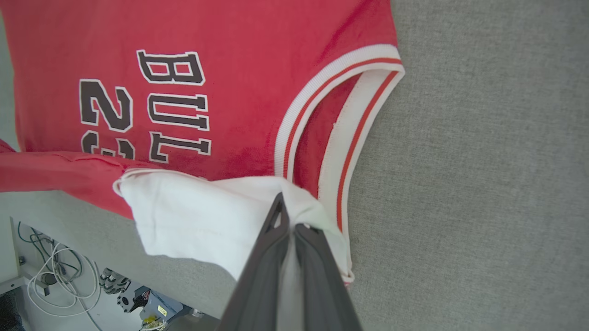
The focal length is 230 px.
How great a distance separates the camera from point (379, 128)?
0.501 feet

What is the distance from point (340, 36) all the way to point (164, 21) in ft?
0.471

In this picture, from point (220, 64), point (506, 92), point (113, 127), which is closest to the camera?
point (506, 92)

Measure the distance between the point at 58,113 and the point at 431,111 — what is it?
0.352m

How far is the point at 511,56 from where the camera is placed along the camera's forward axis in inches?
5.07

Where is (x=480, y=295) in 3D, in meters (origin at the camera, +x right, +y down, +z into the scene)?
(0.135, 0.093, 0.155)

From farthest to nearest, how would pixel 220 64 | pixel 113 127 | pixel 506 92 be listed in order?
pixel 113 127 → pixel 220 64 → pixel 506 92

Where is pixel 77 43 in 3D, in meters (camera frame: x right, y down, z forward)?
(-0.207, -0.119, 0.210)

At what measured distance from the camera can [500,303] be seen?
15.2cm

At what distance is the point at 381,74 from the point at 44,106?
345 mm

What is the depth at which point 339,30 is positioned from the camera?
143mm

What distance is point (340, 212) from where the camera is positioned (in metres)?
0.163

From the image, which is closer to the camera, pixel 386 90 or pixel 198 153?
pixel 386 90

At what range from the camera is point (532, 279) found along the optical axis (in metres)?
0.144

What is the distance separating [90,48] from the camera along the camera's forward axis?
205 millimetres

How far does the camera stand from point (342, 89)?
14.9cm

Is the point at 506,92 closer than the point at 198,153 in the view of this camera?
Yes

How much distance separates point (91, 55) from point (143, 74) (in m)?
0.067

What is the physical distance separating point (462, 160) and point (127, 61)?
0.275 metres

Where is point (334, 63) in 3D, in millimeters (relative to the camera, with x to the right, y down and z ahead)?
(27, -65, 143)

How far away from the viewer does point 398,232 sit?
0.161 metres

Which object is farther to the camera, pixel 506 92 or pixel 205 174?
pixel 205 174

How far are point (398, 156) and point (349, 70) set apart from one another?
6.5 centimetres
